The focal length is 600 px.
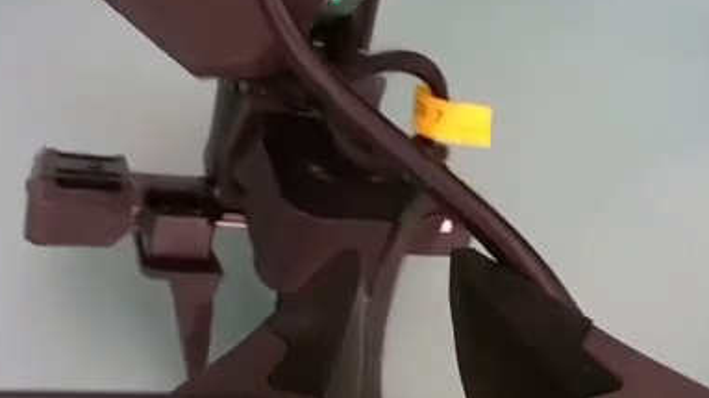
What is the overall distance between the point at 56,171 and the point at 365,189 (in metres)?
0.110

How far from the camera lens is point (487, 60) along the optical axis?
0.422 m

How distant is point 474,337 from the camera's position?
0.298ft

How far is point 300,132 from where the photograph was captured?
200 mm

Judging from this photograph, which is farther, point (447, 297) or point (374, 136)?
point (447, 297)

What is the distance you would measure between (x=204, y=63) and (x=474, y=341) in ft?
0.285

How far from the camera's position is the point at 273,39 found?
13.1 cm

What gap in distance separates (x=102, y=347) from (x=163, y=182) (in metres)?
0.090

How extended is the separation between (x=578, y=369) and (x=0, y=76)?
1.021 feet

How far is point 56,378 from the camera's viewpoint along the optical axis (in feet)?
0.831

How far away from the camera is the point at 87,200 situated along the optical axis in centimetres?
19.6

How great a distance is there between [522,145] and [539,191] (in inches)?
1.33

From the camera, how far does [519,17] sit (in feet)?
1.483

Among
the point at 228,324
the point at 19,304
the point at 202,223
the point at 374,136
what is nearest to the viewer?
the point at 374,136

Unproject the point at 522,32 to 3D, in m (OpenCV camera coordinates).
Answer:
(0.127, -0.126, 0.447)

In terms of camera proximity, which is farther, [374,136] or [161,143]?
[161,143]

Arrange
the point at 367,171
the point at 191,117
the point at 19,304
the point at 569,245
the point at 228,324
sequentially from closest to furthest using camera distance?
the point at 367,171 < the point at 19,304 < the point at 228,324 < the point at 191,117 < the point at 569,245

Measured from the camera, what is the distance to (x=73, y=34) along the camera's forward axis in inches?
12.32

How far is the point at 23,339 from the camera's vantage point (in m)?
0.254

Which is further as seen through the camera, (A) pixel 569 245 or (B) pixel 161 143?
(A) pixel 569 245

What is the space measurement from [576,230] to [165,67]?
0.275m

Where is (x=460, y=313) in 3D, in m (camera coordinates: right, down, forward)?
(0.017, 0.018, 0.097)

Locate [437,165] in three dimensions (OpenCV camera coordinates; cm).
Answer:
(1.5, -0.6, 11.2)
